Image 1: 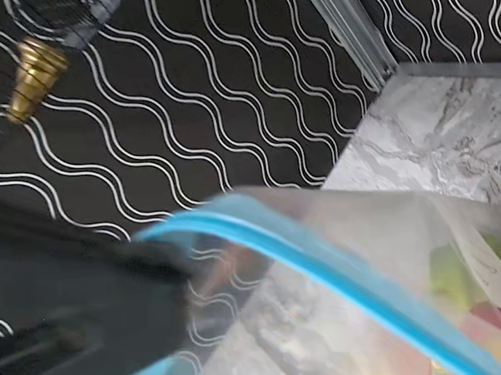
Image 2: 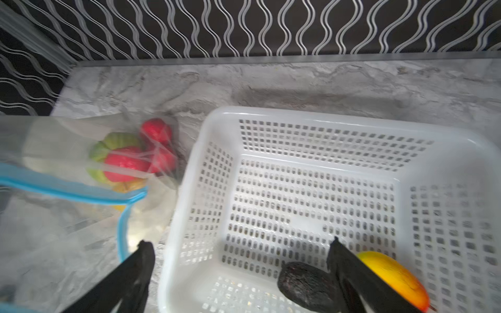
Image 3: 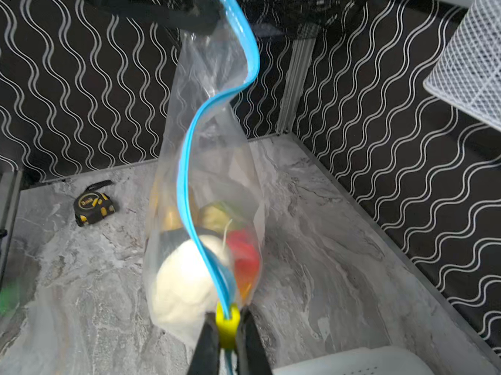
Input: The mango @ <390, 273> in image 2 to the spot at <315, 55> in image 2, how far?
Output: 40 cm.
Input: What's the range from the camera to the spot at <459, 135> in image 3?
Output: 45 cm.
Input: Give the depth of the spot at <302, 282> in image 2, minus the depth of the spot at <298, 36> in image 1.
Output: -40 cm.
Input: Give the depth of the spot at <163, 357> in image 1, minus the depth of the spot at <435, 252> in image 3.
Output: -42 cm.
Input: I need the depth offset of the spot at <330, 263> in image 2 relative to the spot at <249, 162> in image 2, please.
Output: -24 cm.
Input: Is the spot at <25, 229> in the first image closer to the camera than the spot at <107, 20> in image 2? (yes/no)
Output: Yes.
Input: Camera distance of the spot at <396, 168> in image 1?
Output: 51 cm.
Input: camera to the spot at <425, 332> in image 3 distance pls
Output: 44 cm.
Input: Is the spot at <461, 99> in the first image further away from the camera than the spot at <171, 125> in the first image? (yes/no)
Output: No.
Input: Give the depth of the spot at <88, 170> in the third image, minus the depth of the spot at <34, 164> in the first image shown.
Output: 11 cm.
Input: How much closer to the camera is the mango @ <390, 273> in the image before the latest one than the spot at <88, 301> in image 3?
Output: 17 cm.
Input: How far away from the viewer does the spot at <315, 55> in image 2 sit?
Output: 41 cm.
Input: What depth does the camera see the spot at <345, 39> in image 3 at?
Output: 59 cm.
